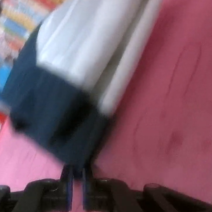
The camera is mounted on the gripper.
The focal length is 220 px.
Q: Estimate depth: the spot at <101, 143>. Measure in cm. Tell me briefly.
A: Somewhere near 19.4 cm.
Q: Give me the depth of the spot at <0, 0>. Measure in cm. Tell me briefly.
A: I'd say 55.1 cm.
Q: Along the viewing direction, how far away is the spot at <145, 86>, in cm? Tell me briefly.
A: Looks like 19.2 cm.
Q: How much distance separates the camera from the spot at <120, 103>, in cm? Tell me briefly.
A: Roughly 20.8 cm.
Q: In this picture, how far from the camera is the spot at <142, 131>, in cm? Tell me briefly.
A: It's 16.5 cm away.
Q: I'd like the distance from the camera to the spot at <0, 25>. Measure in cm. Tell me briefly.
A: Maybe 57.7 cm.
